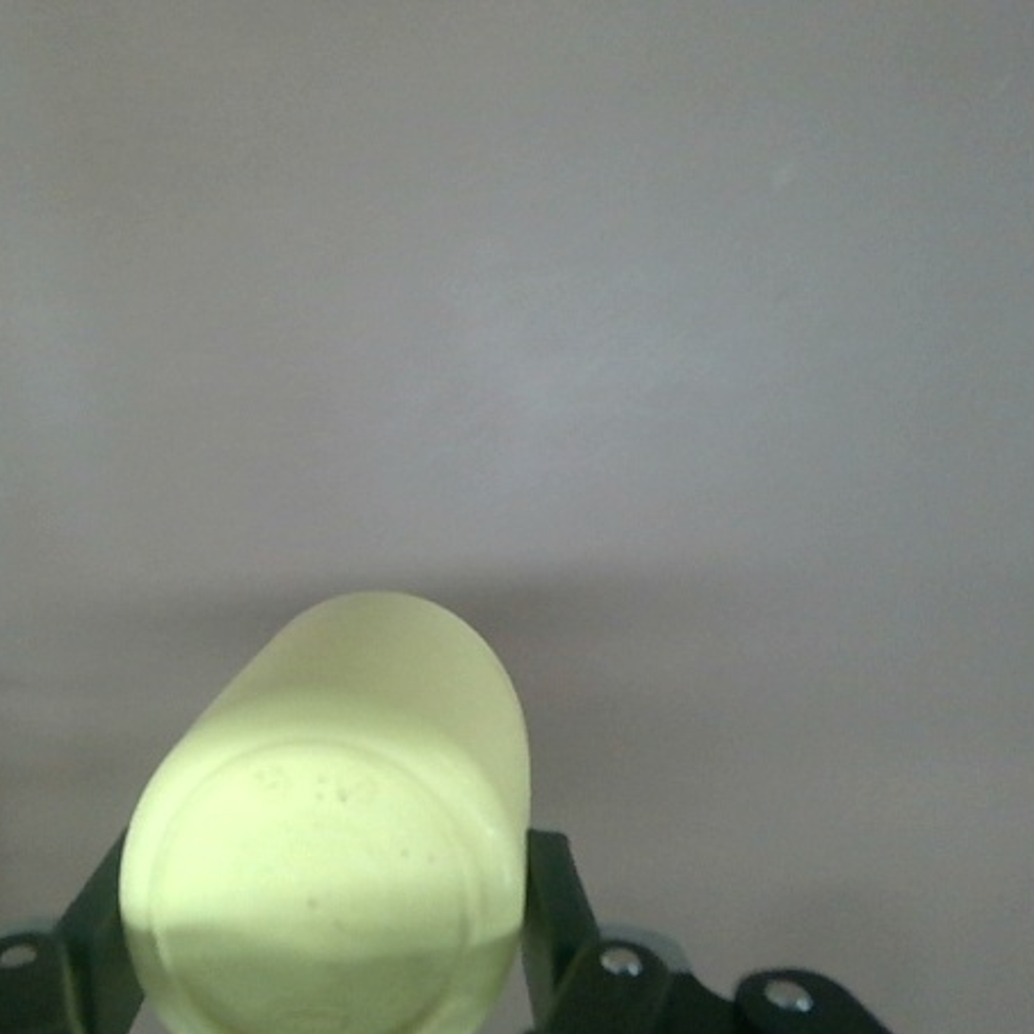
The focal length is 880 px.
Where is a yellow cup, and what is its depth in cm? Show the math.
Location: (324, 864)
Endpoints: (126, 842), (522, 842)
Size in pixels = 522 − 126 = 396 px
True size ≈ 5.6 cm
Depth = focal length × true size ÷ size in pixels = 880 × 5.6 ÷ 396 = 12.4 cm
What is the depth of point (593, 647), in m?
0.404
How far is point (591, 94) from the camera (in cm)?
38.4
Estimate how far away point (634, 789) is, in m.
0.408
